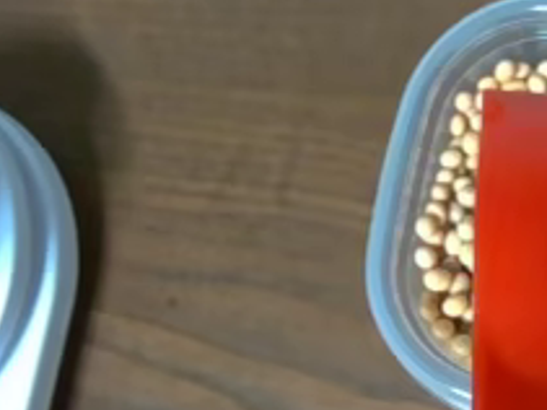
(1) Is point (353, 395) nearer to the camera than point (73, 37), or the other way round?
Solution: Point (353, 395), by the look of it.
(2) Let me check the distance from point (330, 361) to point (73, 37).
Solution: Somewhere around 7.1in.
(3) Depth estimate for point (24, 336), please.
Solution: Roughly 12.8in from the viewpoint.
(4) At what distance from the camera does point (330, 361) appear?
Solution: Somewhere near 11.7in.
(5) From where this photo was taken, how far away is point (193, 203)?
Solution: 13.3in or so.
(6) Checking: how far is point (81, 380) from my camera right now?
Solution: Roughly 13.3in from the viewpoint.
